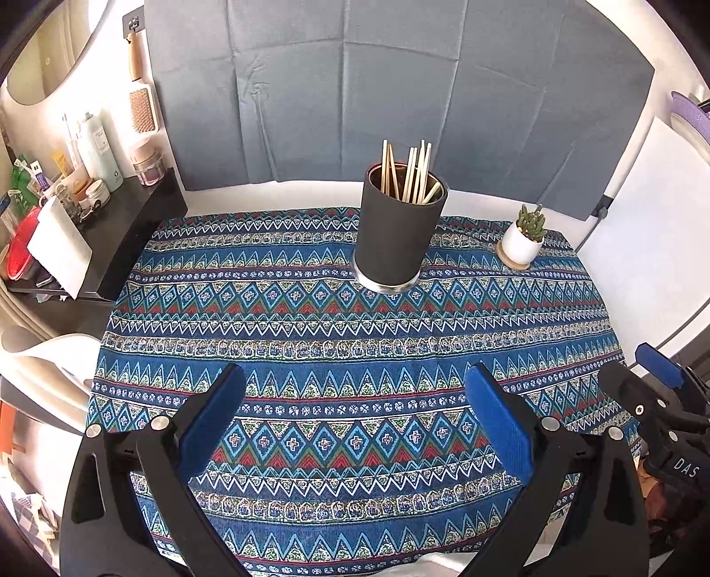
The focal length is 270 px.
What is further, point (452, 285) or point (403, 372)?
point (452, 285)

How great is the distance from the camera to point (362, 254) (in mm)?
396

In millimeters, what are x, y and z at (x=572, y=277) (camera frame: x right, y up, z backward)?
(501, 28, -473)

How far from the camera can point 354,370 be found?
0.34 meters

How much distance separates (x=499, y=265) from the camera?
47.6 centimetres

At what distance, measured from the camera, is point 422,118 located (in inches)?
17.64

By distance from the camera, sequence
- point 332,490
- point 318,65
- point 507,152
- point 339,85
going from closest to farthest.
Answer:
point 332,490 < point 318,65 < point 339,85 < point 507,152

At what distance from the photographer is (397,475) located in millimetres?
266

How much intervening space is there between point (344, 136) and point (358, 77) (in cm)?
13.0

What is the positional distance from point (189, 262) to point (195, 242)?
50 mm

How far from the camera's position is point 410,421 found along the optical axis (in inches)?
12.09

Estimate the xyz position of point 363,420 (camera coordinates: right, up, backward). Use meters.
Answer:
(0.013, -0.160, -0.305)

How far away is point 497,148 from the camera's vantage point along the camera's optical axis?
1.603 feet

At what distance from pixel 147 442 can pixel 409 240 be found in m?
0.33

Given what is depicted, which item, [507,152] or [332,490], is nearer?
[332,490]

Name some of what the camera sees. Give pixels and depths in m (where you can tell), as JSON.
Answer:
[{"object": "black shelf", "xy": [133, 231], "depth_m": 0.396}, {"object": "white board", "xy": [643, 248]}, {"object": "patterned tablecloth", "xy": [345, 337], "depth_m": 0.372}, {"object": "black cylindrical holder", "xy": [396, 231], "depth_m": 0.328}, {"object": "grey cloth backdrop", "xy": [376, 88], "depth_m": 0.400}, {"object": "white pot", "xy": [520, 239], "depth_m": 0.434}]

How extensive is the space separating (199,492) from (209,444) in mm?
278

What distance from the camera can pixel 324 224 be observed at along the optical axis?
0.50m
